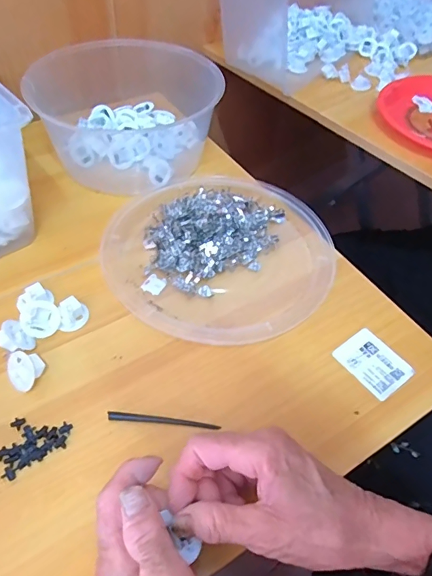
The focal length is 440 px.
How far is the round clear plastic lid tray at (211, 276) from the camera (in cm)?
46.4
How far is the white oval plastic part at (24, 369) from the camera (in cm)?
35.5
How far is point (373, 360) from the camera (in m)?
0.398
